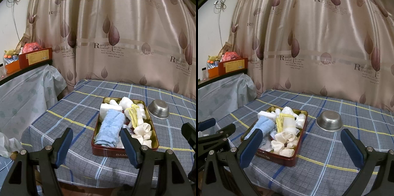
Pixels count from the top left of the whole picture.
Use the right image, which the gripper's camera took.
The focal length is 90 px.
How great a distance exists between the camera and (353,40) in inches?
15.59

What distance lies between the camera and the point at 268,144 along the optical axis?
0.846 feet

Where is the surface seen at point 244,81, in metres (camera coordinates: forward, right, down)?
(0.880, -0.551, -0.178)

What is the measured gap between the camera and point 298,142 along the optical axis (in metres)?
0.234

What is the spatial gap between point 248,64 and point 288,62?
0.534 metres

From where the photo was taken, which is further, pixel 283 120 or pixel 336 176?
pixel 283 120

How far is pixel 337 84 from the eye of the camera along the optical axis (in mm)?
547

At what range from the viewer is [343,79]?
0.526m

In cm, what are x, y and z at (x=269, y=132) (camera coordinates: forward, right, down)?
(27.2, -8.6, 10.7)

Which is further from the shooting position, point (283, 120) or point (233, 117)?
point (233, 117)

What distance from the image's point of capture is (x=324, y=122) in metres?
0.354

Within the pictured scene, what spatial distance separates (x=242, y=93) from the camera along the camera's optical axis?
0.858 meters

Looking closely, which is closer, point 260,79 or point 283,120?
point 283,120

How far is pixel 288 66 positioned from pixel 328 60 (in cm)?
29.7

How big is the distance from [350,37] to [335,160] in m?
0.615

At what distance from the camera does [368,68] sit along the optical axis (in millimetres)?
409

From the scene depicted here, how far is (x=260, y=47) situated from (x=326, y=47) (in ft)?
1.633
